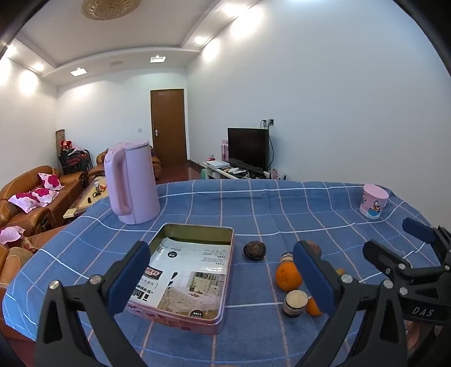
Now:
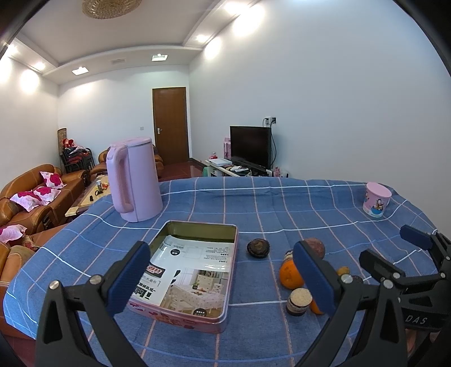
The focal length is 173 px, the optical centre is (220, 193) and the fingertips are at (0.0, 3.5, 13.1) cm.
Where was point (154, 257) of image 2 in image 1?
[152, 259]
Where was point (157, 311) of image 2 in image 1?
[155, 313]
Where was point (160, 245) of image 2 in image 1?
[157, 247]
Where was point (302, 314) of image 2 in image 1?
[297, 315]
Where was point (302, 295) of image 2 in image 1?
[298, 297]
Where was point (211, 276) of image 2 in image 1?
[208, 278]
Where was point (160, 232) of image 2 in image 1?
[157, 235]
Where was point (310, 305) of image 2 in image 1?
[306, 306]
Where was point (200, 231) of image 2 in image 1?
[197, 234]
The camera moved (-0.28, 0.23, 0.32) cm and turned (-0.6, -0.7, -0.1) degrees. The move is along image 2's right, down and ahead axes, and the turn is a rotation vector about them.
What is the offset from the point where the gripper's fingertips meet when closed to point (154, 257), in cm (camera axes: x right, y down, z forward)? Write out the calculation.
In image 1: (152, 259)
Lens distortion: too large to triangulate
Depth ~ 29.4 cm
Right of the camera ~ -12.5 cm
Down from the camera ~ 12.1 cm
From the fingertips = (right, down, depth) - fingertips = (-12.5, 12.1, 29.4) - (0.0, 3.5, 13.1) = (-12.5, 8.6, 16.3) cm
Would closing now pinch that exact spot? no
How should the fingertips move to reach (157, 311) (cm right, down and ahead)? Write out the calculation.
In image 1: (155, 313)
Lens distortion: too large to triangulate
Depth ~ 16.6 cm
Right of the camera ~ -7.8 cm
Down from the camera ~ 14.7 cm
From the fingertips = (right, down, depth) - fingertips = (-7.8, 14.7, 16.6) - (0.0, 3.5, 13.1) = (-7.8, 11.2, 3.5) cm
Would closing now pinch that exact spot? no
